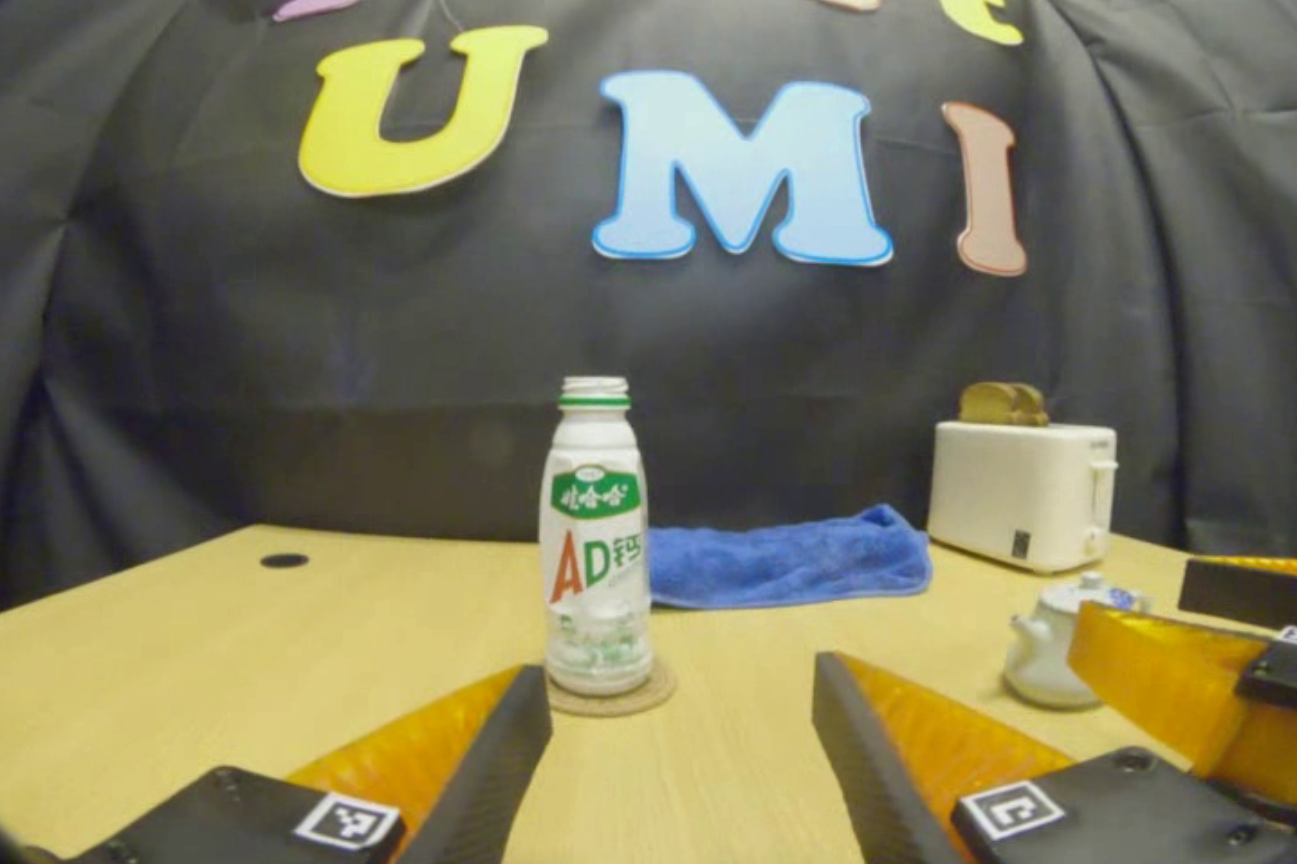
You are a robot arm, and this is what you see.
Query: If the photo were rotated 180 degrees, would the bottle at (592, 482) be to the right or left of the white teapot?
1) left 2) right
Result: 2
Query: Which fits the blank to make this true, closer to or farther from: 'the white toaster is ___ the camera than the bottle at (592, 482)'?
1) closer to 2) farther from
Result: 2
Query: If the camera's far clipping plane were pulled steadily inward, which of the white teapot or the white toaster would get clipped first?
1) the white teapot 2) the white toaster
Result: 2
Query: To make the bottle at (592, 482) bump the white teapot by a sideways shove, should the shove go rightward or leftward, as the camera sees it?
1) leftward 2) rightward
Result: 2
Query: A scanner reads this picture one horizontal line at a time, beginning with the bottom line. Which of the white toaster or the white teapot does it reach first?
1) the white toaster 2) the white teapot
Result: 2
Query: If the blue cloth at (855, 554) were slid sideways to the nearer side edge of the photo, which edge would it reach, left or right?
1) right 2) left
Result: 1
